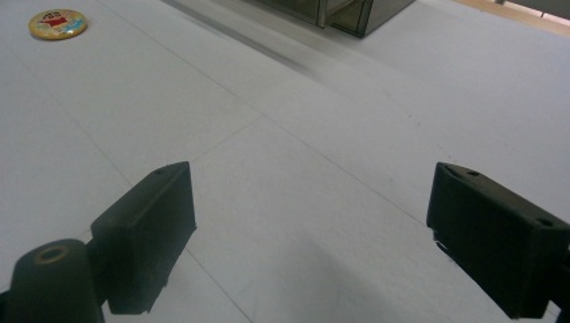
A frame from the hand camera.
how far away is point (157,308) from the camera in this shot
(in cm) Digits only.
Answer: 12.3
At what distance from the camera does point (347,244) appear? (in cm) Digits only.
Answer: 14.6
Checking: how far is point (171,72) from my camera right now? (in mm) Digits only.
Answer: 228
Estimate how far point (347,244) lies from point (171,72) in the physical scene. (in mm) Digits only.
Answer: 183
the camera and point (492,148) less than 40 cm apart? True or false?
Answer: true
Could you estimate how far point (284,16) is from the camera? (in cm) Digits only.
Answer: 29.5
